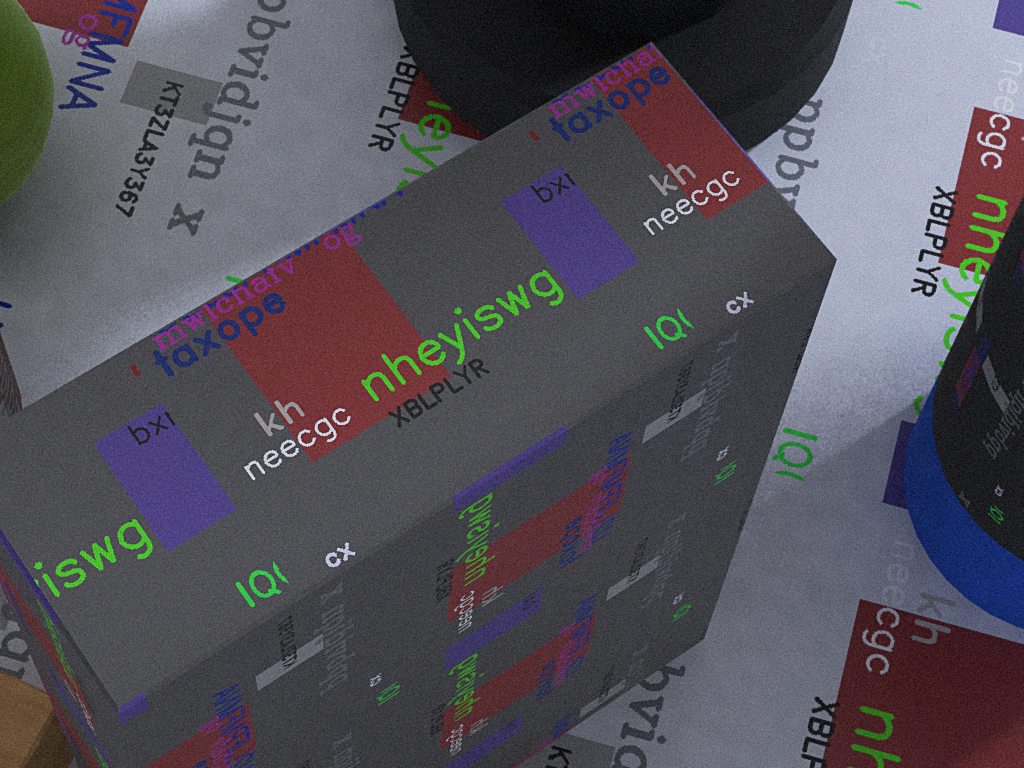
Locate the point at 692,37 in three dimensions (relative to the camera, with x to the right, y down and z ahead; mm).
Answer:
(52, -100, 687)

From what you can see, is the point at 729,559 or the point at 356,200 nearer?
the point at 729,559

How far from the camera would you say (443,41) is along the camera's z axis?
68.6 centimetres

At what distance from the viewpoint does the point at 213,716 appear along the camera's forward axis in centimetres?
43.8

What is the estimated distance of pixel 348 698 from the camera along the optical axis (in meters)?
0.482

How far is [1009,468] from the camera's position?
587 mm

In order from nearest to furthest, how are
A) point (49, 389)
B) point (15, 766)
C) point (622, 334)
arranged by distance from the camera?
point (622, 334) → point (15, 766) → point (49, 389)

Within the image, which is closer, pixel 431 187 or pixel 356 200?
pixel 431 187

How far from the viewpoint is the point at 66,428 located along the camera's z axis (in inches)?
16.81

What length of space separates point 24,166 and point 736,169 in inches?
10.66

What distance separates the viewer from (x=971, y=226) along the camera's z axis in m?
0.704

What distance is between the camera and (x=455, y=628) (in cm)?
48.9

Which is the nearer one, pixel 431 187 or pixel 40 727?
pixel 431 187

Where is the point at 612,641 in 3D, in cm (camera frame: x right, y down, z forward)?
(2.5, 6.3, 58.2)

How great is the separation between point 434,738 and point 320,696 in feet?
0.284

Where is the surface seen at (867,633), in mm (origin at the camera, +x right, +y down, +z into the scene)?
(97, 68, 648)

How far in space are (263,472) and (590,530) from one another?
0.092 metres

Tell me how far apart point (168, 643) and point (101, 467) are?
0.036m

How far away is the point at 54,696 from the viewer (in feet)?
1.739

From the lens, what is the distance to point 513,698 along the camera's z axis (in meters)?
0.567

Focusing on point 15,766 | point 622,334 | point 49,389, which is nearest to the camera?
point 622,334

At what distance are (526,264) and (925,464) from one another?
22.8 centimetres

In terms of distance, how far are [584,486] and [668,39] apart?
25.3 centimetres
